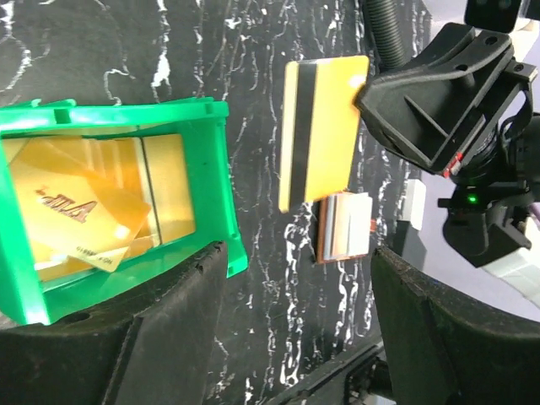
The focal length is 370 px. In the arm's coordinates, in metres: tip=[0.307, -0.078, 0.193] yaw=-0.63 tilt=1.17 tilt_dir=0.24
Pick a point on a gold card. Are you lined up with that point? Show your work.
Gold card: pixel (84, 215)
Spot straight below the gripper: (91, 219)
Offset right in the image ≈ -0.004 m
Offset up in the image ≈ 0.003 m
Image right, in the arm's axes = (cos(yaw), sin(yaw)) = (cos(-0.63), sin(-0.63)) = (0.808, -0.589)
Image up, in the arm's axes = (-sin(yaw), cos(yaw)) = (0.589, 0.808)
Move = offset right × image right + offset up × image up = -0.004 × (0.808, -0.589) + 0.003 × (0.589, 0.808) = (-0.001, 0.005) m
Goal = tip + move = (0.307, -0.078) + (-0.001, 0.005) = (0.306, -0.073) m
Distance to move = √((-0.001)² + 0.005²) = 0.005 m
Lined up (within 0.02 m)? 0.005 < 0.02, so yes
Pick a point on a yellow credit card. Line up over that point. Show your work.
Yellow credit card: pixel (323, 80)
Spot straight below the gripper: (91, 219)
Offset right in the image ≈ 0.047 m
Offset up in the image ≈ 0.079 m
Image right, in the arm's axes = (cos(yaw), sin(yaw)) = (cos(-0.63), sin(-0.63)) = (0.808, -0.589)
Image up, in the arm's axes = (-sin(yaw), cos(yaw)) = (0.589, 0.808)
Move = offset right × image right + offset up × image up = 0.047 × (0.808, -0.589) + 0.079 × (0.589, 0.808) = (0.085, 0.036) m
Goal = tip + move = (0.307, -0.078) + (0.085, 0.036) = (0.392, -0.042) m
Distance to move = √(0.085² + 0.036²) = 0.092 m
Lined up to begin with (within 0.02 m)? 0.092 ≥ 0.02, so no
